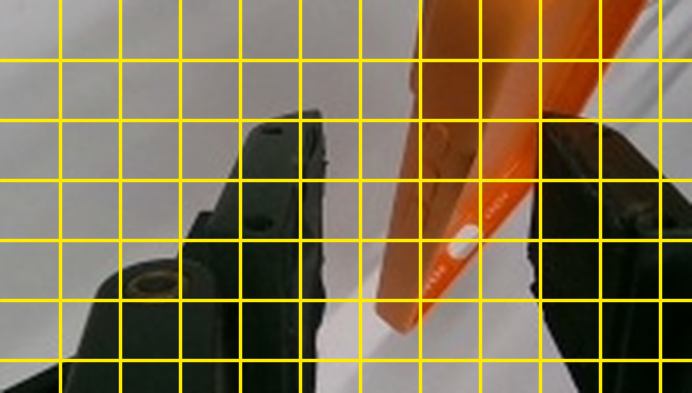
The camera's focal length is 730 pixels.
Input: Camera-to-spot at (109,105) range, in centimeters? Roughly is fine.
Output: 23
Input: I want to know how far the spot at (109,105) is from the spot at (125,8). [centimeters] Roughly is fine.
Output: 3
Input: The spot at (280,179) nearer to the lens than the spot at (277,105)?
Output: Yep
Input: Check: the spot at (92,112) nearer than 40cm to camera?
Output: Yep
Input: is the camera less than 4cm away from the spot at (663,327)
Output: Nope
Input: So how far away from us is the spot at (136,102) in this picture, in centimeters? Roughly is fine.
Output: 24
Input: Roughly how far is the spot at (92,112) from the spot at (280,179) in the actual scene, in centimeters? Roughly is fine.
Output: 16
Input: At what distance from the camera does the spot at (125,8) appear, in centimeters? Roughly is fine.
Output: 24
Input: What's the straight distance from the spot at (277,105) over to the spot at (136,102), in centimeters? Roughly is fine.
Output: 5
